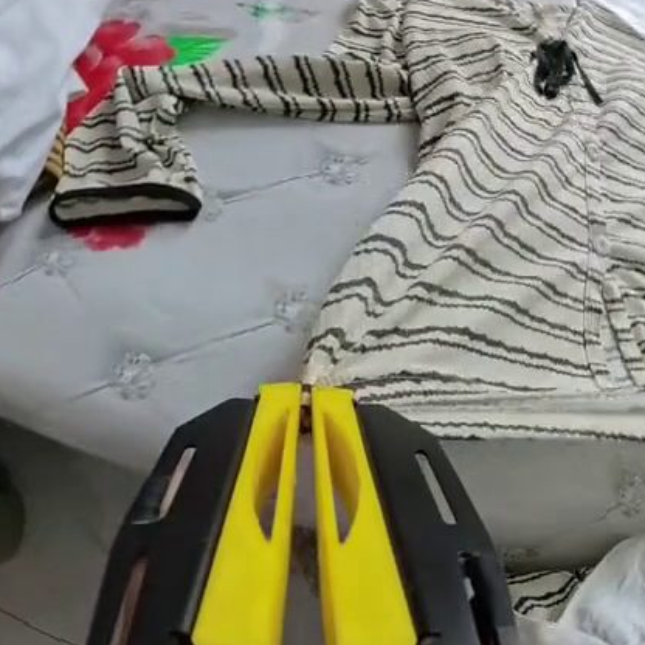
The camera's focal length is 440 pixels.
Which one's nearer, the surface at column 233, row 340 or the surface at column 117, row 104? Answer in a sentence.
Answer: From the camera's viewpoint, the closer of the surface at column 233, row 340 and the surface at column 117, row 104 is the surface at column 233, row 340.
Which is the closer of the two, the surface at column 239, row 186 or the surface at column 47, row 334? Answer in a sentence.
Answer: Of the surface at column 239, row 186 and the surface at column 47, row 334, the shallower in depth is the surface at column 47, row 334.
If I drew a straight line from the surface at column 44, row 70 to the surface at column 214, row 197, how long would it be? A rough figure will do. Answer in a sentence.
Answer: Taking depth into account, the surface at column 44, row 70 and the surface at column 214, row 197 are 18 cm apart.
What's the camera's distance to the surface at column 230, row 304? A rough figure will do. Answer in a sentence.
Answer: From the viewpoint of this photo, the surface at column 230, row 304 is 32 cm away.
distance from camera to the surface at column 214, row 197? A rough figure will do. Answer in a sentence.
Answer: The surface at column 214, row 197 appears at a camera distance of 35 cm.
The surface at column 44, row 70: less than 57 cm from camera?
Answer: Yes
